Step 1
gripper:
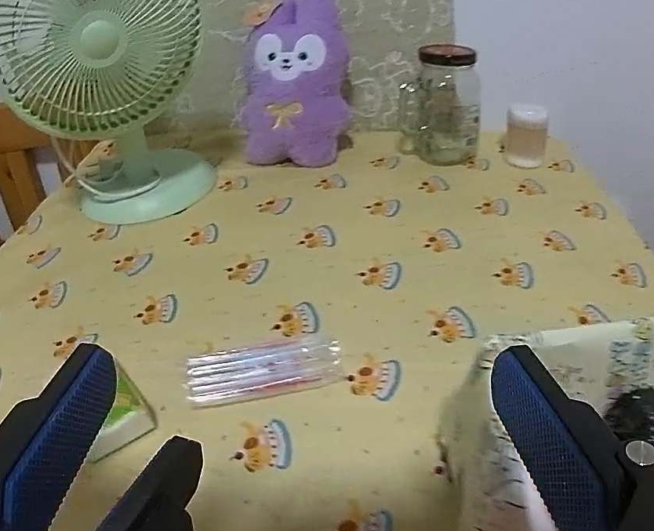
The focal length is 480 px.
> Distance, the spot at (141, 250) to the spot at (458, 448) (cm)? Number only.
36.5
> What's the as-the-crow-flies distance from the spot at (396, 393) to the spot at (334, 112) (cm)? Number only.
38.4
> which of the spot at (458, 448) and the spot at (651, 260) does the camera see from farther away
spot at (651, 260)
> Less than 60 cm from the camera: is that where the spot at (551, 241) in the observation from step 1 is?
Yes.
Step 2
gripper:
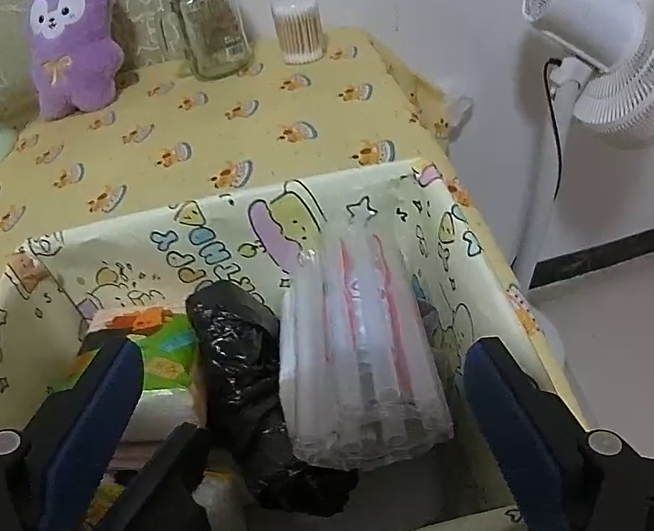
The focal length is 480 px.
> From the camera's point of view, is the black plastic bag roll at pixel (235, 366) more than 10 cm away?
Yes.
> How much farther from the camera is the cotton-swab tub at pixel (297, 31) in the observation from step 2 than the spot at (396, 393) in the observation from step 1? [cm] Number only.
21.1
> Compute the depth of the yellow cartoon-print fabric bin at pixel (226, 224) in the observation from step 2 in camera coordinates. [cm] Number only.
20.5
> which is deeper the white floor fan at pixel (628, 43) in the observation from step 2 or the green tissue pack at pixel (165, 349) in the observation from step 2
white floor fan
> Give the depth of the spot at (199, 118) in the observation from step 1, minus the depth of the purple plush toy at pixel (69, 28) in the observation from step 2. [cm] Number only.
20.2
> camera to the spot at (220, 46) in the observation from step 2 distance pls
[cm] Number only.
52.9
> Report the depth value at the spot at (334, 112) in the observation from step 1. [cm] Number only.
57.9
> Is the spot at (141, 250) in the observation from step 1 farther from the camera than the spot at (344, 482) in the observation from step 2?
Yes.
